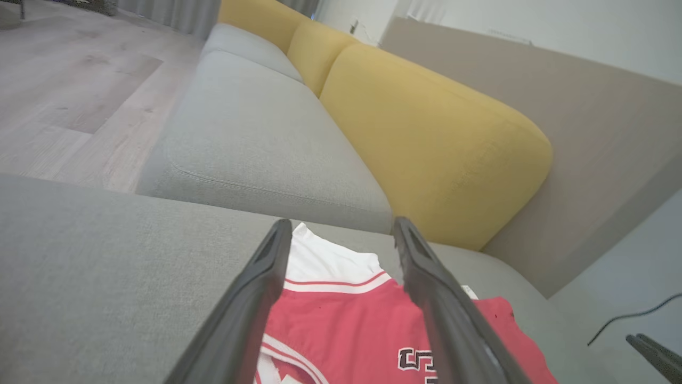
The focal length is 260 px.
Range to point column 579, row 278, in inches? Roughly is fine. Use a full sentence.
The range from the camera to point column 579, row 278 is 32 inches.
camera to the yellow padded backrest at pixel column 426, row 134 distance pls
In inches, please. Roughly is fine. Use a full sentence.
The distance between the lens and the yellow padded backrest at pixel column 426, row 134 is 28 inches.
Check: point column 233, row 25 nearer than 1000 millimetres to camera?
No
